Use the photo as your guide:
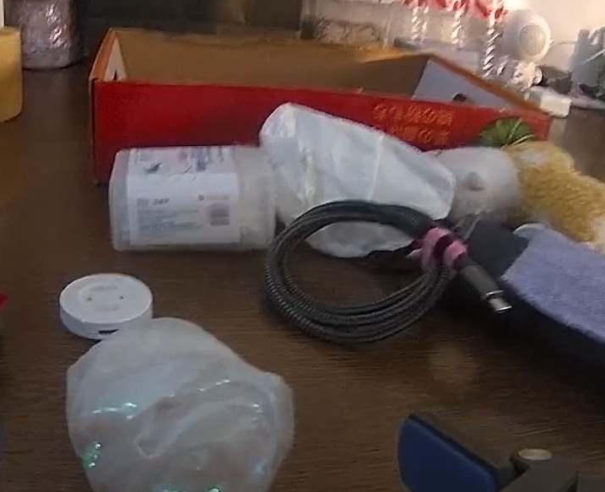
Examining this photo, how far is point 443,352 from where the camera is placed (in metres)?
0.278

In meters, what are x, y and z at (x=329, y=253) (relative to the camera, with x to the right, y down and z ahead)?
(0.015, 0.004, 0.343)

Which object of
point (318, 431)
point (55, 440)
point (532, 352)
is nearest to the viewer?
point (55, 440)

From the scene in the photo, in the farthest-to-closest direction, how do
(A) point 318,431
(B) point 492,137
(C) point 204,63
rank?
(C) point 204,63, (B) point 492,137, (A) point 318,431

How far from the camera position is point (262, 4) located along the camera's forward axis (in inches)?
28.49

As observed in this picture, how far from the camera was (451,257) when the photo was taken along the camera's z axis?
28.2cm

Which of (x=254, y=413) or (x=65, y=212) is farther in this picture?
(x=65, y=212)

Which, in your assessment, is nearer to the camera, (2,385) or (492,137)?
(2,385)

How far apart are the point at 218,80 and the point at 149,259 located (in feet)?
1.068

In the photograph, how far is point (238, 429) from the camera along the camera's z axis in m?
0.145

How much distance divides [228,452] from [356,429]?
0.301 ft

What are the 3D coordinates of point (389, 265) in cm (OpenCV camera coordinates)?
(4.7, 1.0, 34.0)

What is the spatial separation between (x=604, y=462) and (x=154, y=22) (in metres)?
0.669

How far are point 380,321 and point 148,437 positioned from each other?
148 mm

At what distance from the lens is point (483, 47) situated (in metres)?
0.885

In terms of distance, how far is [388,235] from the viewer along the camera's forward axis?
13.12 inches

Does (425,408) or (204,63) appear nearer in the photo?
(425,408)

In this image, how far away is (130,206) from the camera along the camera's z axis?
299 millimetres

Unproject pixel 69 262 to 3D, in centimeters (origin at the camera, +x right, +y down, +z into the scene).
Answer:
(-11.7, 0.8, 30.3)

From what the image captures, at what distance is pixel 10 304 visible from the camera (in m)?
0.263

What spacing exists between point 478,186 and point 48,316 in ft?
0.818

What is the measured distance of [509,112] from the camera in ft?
1.413

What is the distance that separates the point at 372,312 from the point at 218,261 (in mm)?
88
